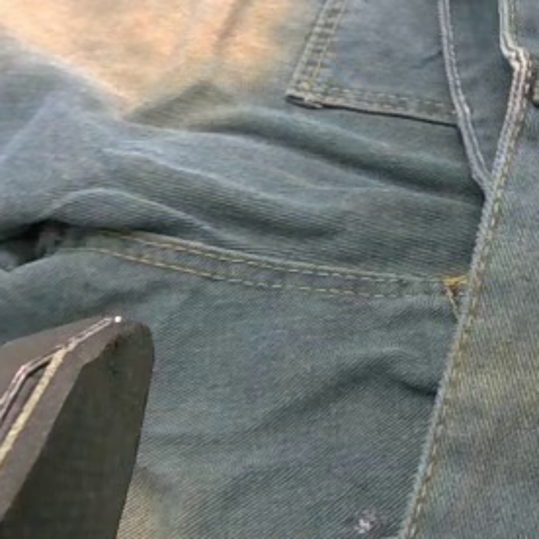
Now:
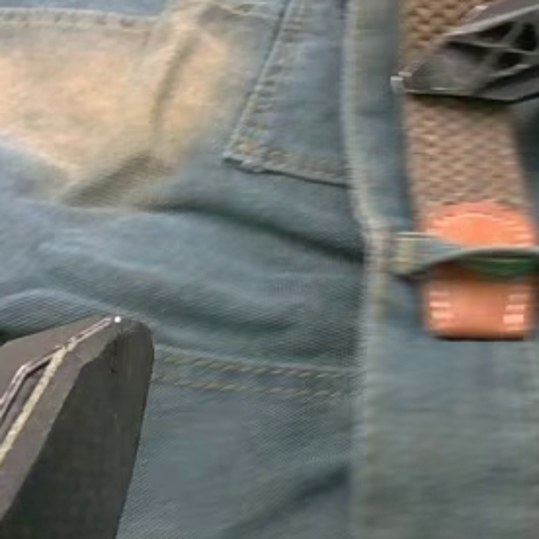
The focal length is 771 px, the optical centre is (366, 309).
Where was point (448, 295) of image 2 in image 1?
moved
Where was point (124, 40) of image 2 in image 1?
out of view
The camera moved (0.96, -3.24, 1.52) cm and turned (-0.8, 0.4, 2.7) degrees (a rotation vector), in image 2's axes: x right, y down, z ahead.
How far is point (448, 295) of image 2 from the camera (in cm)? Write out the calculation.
In image 1: it moved, so can't triangulate
Depth by eye ~ 21.9 cm
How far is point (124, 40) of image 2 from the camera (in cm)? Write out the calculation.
In image 1: out of view, so can't triangulate
Depth by eye ~ 30.6 cm
